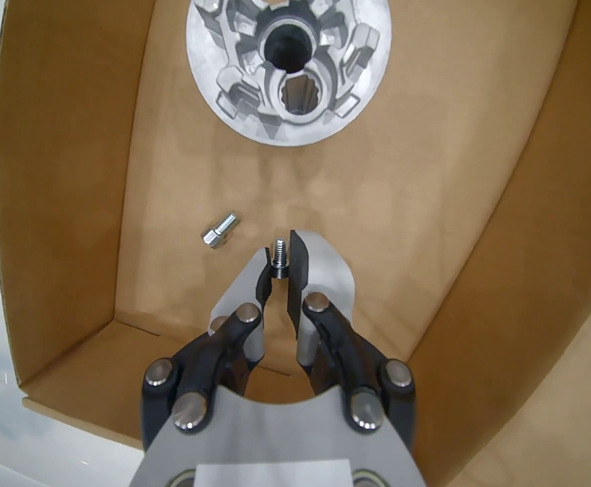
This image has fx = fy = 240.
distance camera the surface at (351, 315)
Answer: About 9.4 centimeters.
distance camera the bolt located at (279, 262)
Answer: About 12.2 centimeters.
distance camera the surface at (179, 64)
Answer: About 11.4 centimeters.
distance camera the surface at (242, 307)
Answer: About 8.8 centimeters.
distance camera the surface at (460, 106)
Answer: About 12.4 centimeters.
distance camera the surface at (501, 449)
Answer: About 10.4 centimeters.
